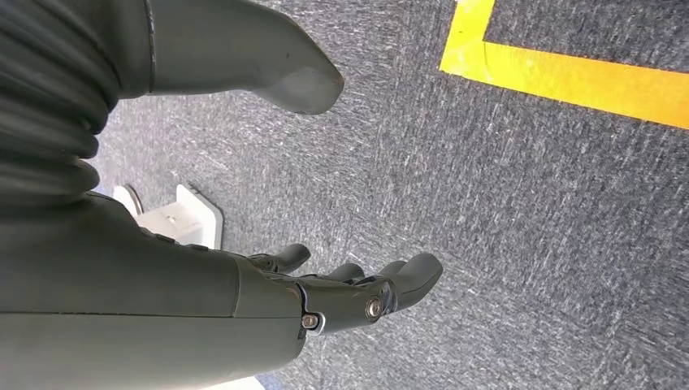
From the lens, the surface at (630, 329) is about 0.539 metres away.
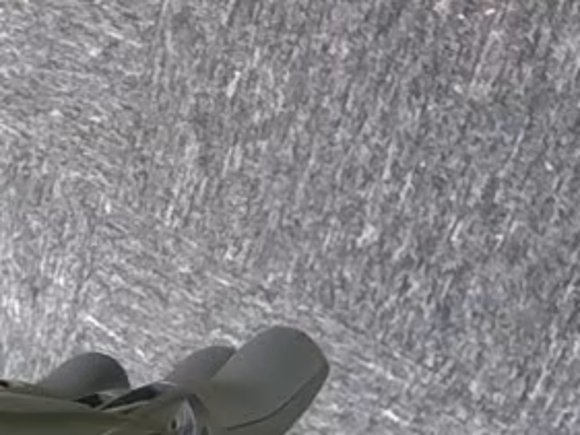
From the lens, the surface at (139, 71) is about 0.760 metres away.
